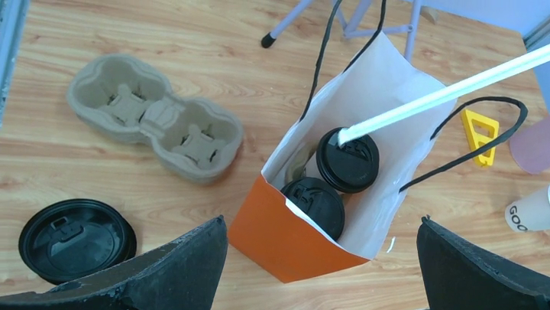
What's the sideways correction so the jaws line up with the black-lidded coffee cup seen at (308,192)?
left 1.8cm
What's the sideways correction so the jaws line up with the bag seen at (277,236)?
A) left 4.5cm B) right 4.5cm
A) left 4.5cm
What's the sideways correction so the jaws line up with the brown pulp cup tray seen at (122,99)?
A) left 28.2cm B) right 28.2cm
A) left 28.2cm
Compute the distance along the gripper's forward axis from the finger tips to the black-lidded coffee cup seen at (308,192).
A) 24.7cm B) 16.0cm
B) 16.0cm
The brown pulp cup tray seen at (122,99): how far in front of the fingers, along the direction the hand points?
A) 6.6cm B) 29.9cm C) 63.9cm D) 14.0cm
B) 29.9cm
